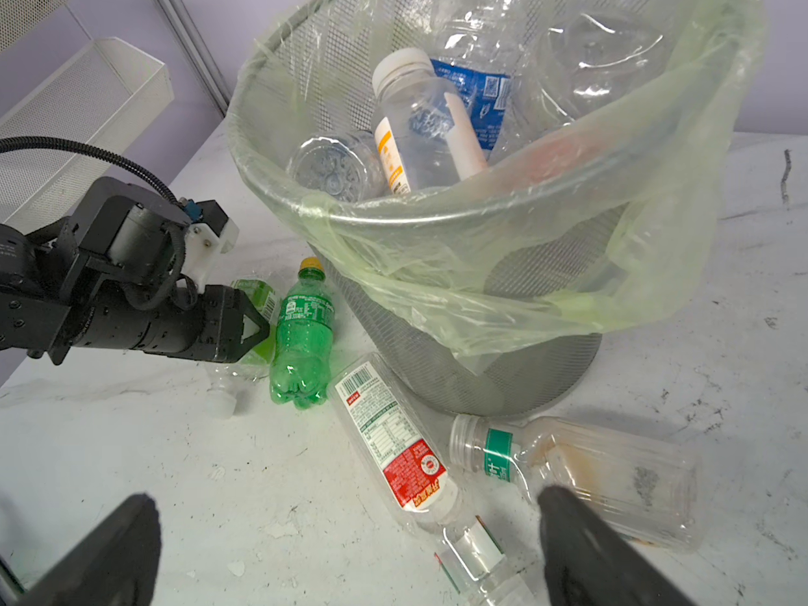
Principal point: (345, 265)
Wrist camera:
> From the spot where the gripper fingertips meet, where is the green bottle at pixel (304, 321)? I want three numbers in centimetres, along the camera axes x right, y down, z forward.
-3.8, 0.7, 35.3
